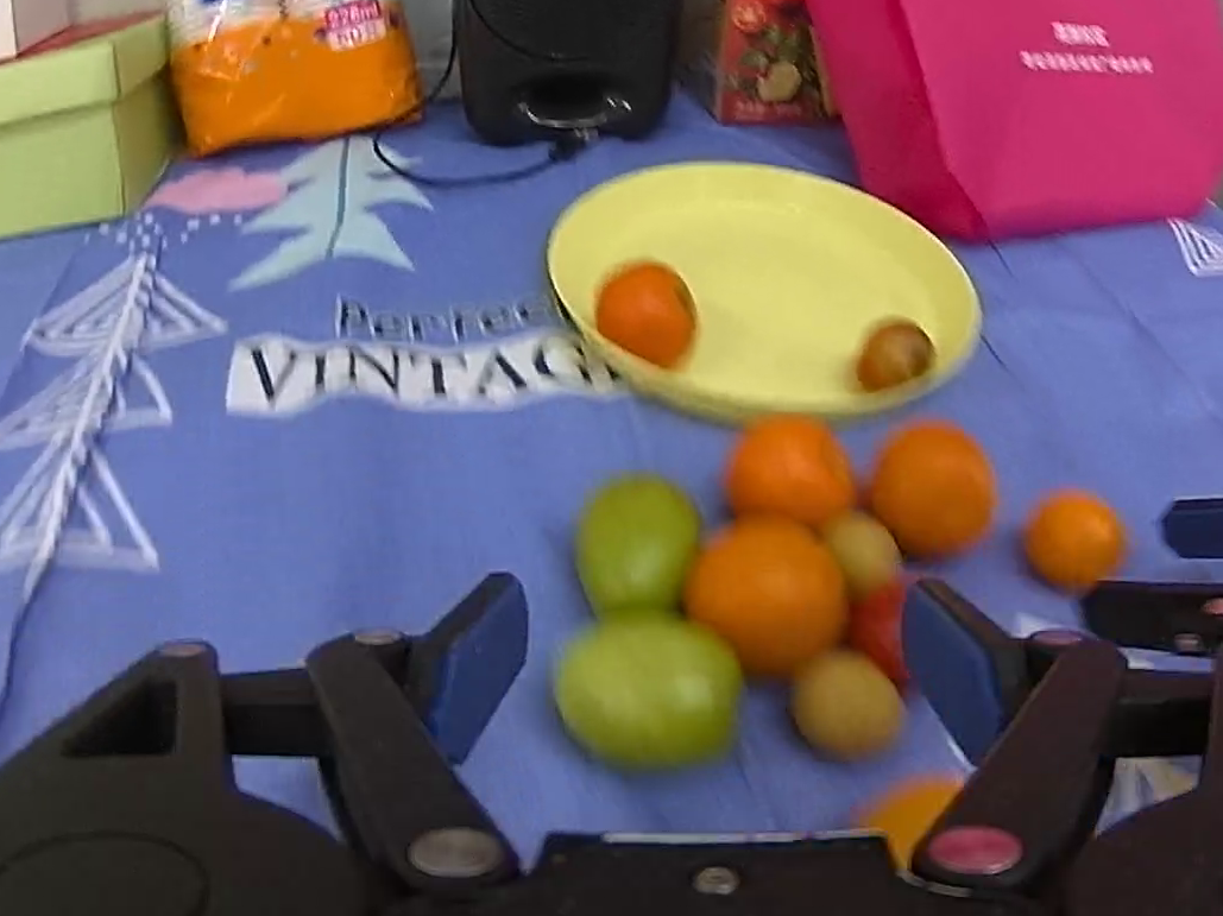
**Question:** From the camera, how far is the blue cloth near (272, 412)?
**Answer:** about 28.9 cm

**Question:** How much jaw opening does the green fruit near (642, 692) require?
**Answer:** about 4.3 cm

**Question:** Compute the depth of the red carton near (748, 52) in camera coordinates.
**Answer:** about 51.3 cm

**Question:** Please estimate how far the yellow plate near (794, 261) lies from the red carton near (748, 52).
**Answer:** about 17.2 cm

